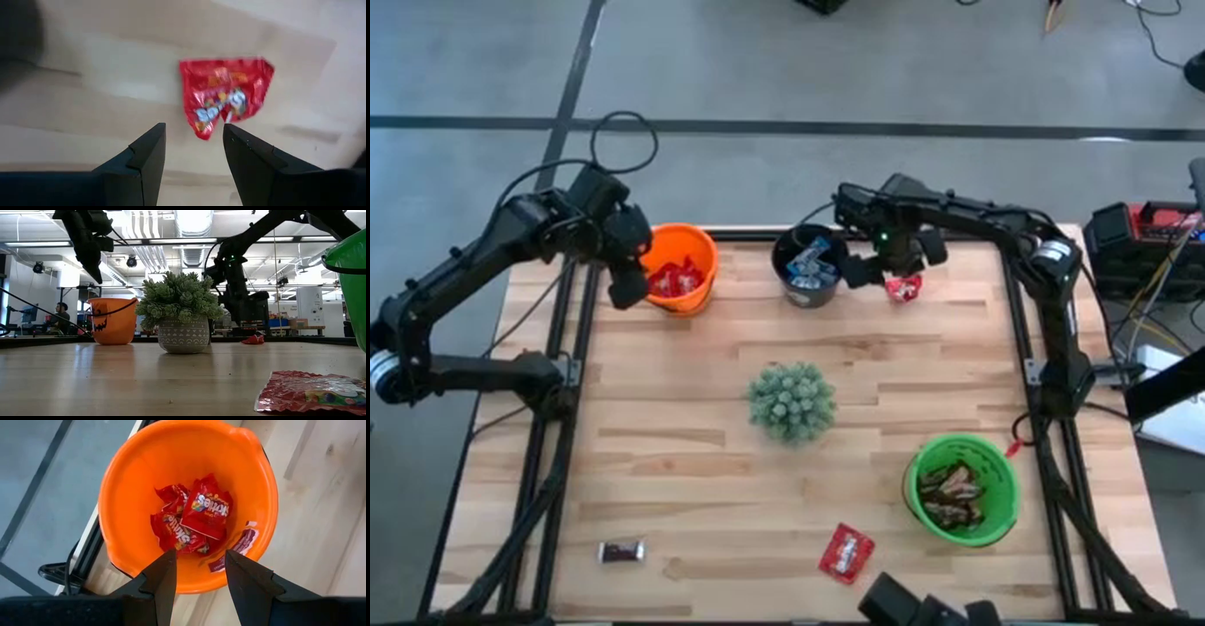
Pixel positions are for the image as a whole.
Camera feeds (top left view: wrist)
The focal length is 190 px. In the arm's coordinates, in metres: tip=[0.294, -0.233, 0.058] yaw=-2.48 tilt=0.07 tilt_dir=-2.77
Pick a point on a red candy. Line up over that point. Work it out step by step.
Red candy: at (226, 98)
Where the gripper would land: (191, 103)
Error right in the image: about 0.029 m
Error up in the image: about 0.004 m
Image right, in the arm's axes = (cos(yaw), sin(yaw)) = (cos(-2.48), sin(-2.48)) = (-0.789, -0.614)
Image up, in the arm's axes = (-sin(yaw), cos(yaw)) = (0.614, -0.789)
Move = error right * image right + error up * image up = 0.029 * (-0.789, -0.614) + 0.004 * (0.614, -0.789) = (-0.020, -0.021) m
New position = tip + move = (0.294, -0.233) + (-0.020, -0.021) = (0.274, -0.254) m
Distance to move = sqrt((-0.020)^2 + (-0.021)^2) = 0.029 m
Lined up before moving (within 0.02 m)? 0.029 >= 0.02, so no
